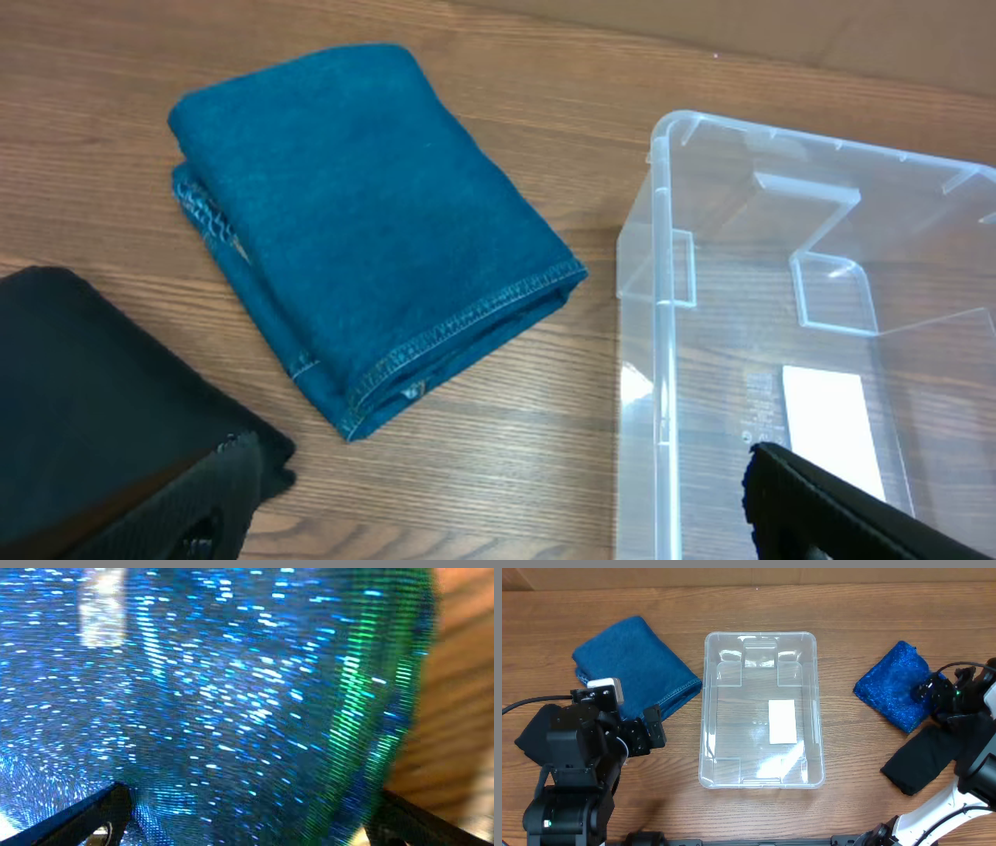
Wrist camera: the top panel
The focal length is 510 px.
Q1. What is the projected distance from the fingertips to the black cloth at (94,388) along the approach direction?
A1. Around 18.5 centimeters forward.

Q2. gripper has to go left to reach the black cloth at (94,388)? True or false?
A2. True.

